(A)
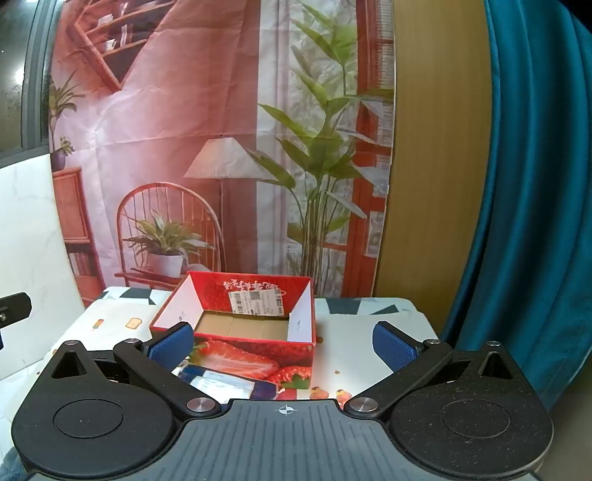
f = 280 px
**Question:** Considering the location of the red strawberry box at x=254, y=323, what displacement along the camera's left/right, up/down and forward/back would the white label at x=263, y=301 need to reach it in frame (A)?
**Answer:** 2.6 cm to the left, 5.7 cm down and 0.6 cm forward

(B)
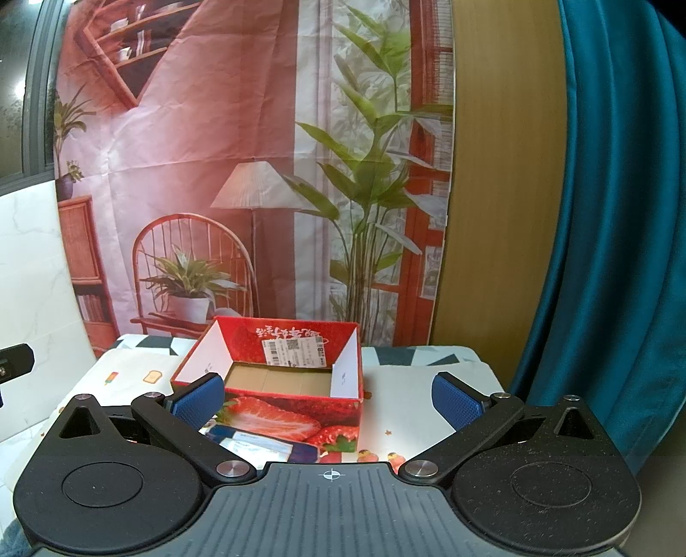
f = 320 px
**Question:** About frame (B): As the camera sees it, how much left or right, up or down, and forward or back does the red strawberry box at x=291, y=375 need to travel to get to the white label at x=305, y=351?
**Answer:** 3.1 cm to the right, 5.6 cm up and 0.3 cm back

